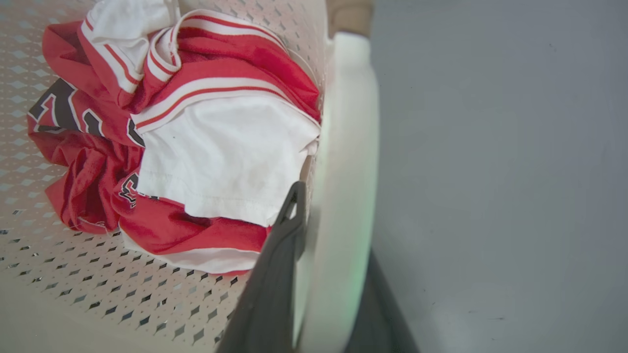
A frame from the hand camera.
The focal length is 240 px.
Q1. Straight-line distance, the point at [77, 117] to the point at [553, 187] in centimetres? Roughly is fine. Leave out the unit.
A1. 46

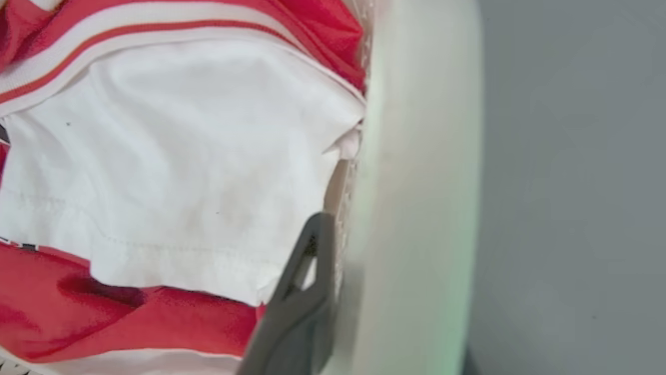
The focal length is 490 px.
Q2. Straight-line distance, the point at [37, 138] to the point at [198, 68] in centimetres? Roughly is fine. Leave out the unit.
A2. 7

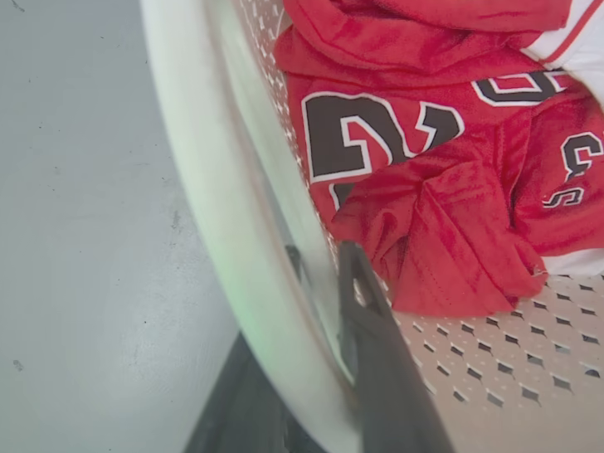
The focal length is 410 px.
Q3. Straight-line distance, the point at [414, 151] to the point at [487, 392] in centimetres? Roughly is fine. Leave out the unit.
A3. 12

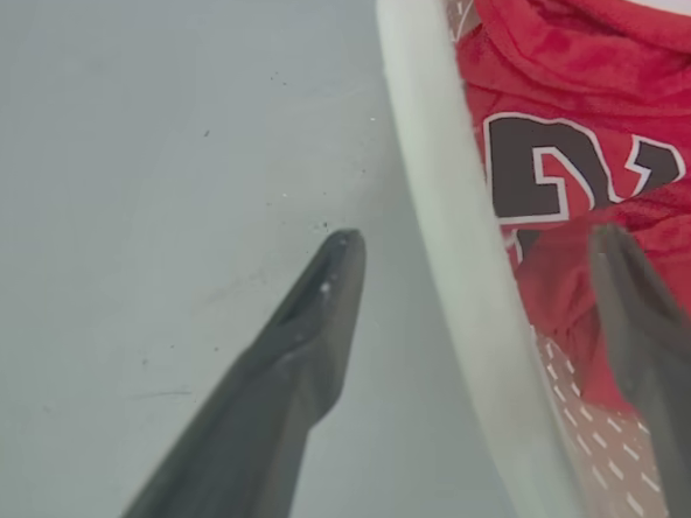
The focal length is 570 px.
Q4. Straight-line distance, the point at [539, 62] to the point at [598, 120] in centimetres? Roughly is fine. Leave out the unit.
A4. 4

